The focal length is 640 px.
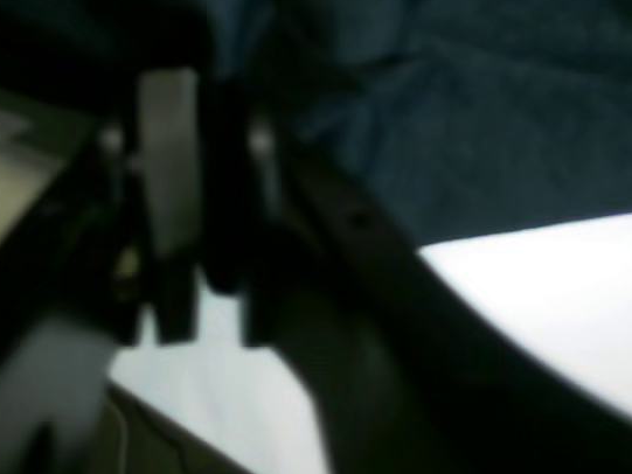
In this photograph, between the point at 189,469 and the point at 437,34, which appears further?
the point at 189,469

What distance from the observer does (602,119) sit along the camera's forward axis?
146mm

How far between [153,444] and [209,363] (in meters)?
0.836

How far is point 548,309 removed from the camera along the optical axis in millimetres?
160

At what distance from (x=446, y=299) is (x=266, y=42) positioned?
7.1 centimetres

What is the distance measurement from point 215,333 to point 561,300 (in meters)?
0.082

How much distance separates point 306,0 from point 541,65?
5.4 centimetres

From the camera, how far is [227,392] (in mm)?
133

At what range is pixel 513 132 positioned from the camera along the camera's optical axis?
13.9 centimetres

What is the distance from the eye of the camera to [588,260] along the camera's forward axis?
0.533ft

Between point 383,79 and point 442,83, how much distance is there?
0.047ft

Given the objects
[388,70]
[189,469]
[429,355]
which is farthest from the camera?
[189,469]

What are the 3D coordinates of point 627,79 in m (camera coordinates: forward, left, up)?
(0.150, -0.067, 0.035)

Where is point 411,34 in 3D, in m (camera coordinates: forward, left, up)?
(0.132, -0.019, 0.041)

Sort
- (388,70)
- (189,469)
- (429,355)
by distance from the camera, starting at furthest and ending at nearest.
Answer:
1. (189,469)
2. (388,70)
3. (429,355)

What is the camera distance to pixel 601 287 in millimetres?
165

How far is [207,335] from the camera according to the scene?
5.14 inches

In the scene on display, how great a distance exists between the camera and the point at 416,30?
13.2cm

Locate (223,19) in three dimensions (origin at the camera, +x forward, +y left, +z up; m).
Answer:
(0.110, 0.016, 0.039)

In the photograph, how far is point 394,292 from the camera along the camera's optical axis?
71 mm

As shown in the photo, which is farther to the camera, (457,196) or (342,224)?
(457,196)

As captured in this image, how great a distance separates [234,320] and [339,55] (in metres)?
0.057

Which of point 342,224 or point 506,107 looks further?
point 506,107
